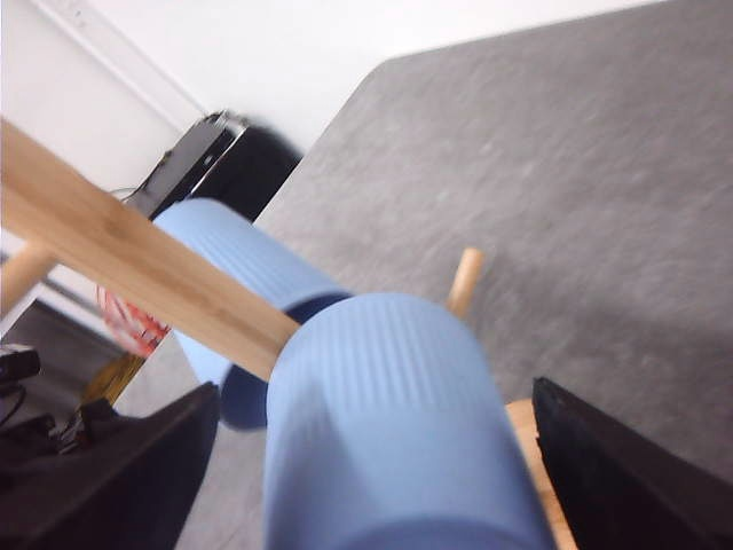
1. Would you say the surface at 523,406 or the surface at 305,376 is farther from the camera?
the surface at 523,406
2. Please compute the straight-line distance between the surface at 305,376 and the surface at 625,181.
about 38.0 cm
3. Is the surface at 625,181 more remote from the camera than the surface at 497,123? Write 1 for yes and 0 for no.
0
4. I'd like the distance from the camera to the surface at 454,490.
about 9.4 cm
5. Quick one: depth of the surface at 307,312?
about 22.4 cm
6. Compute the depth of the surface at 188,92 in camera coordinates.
about 184.6 cm
